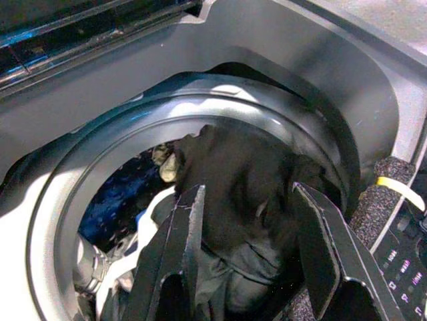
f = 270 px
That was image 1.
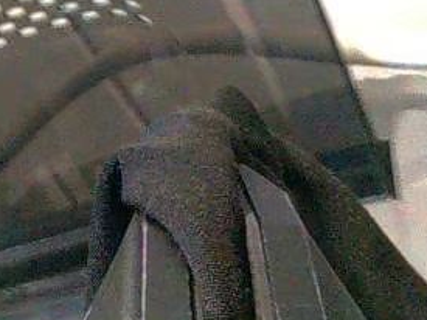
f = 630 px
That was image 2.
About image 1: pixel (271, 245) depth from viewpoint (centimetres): 32.1
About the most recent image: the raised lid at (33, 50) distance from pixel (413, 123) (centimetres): 19.2
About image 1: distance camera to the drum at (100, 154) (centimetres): 39.1
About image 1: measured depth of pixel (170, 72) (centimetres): 34.2
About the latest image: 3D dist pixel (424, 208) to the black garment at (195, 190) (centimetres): 19.2
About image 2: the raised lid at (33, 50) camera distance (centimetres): 32.7
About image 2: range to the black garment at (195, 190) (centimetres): 8.5
